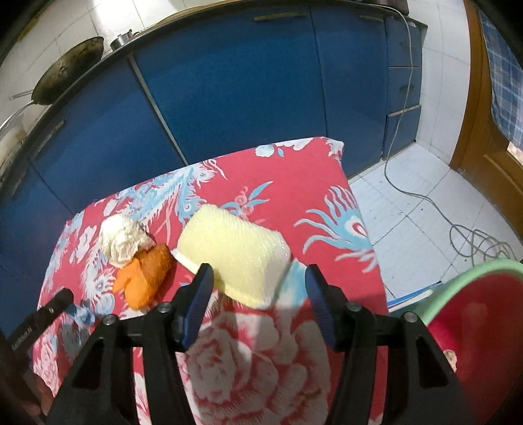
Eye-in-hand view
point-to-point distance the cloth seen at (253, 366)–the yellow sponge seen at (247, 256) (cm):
7
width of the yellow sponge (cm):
5
